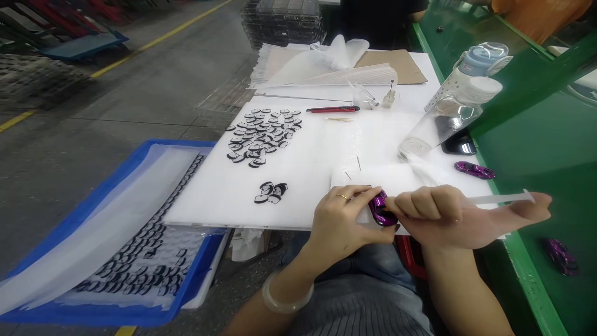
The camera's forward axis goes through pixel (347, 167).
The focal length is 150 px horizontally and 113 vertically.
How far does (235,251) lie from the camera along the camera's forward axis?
660mm

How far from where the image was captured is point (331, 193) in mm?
208

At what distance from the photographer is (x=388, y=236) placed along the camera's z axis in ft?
0.568

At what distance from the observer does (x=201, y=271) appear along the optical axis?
36.3 centimetres

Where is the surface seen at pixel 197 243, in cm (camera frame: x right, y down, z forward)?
(-42.9, 28.8, 42.5)

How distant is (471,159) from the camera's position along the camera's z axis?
33.7cm

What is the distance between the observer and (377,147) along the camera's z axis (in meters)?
0.331

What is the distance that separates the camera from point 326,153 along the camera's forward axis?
32.0 centimetres

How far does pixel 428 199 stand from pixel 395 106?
0.393 meters

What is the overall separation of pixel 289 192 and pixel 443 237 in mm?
238

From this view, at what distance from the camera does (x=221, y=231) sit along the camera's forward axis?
0.338m

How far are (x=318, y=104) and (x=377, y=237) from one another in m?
0.425

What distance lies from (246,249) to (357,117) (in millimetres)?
869

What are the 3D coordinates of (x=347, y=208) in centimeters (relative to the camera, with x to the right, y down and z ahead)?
(0.0, 6.5, 17.7)

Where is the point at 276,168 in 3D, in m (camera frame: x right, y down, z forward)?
(-0.141, 0.002, 0.296)

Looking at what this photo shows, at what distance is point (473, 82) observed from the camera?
174 mm
